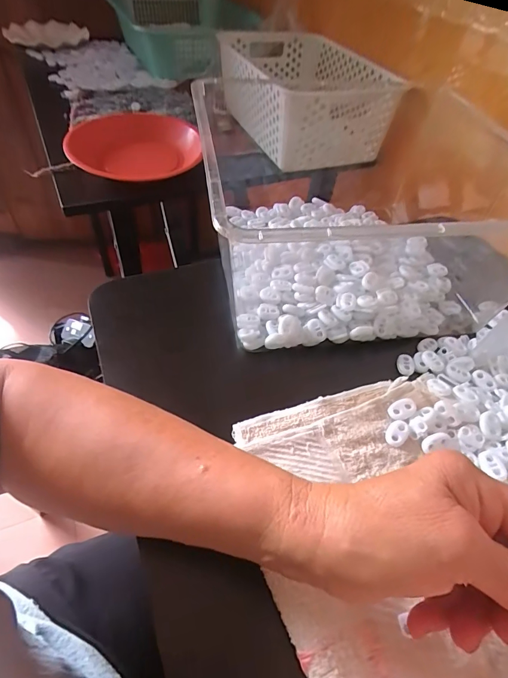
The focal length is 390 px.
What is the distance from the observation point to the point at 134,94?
2.301 ft

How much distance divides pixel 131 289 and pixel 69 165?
253mm

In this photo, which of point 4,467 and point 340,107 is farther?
point 340,107

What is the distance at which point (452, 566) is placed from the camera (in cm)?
16.4

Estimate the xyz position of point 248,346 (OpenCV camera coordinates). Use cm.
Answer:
(-0.5, 0.7, 35.5)

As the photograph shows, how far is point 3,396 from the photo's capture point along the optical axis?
0.243m

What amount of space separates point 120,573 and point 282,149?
0.581 m

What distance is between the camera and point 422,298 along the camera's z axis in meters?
0.399

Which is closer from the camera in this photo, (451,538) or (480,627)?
(451,538)

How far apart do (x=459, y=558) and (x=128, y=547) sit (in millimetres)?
330

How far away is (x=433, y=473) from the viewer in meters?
0.187

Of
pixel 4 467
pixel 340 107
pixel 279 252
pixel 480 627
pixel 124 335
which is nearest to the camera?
pixel 480 627

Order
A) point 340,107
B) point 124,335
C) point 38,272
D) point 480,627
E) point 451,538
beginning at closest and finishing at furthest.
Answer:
point 451,538 → point 480,627 → point 124,335 → point 340,107 → point 38,272

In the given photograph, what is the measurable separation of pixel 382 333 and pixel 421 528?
0.737 feet

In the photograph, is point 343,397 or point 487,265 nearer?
point 343,397

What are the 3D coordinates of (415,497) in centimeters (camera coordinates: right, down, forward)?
(7.4, 7.2, 17.8)

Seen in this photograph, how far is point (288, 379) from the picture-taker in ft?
1.223

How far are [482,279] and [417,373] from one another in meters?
0.194

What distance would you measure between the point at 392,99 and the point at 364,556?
63.1 centimetres

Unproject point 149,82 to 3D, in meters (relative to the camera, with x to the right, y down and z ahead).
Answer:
(-0.198, -0.486, 0.734)

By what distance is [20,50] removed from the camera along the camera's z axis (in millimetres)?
800

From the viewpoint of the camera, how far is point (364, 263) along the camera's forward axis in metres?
0.404

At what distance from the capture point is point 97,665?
1.006ft
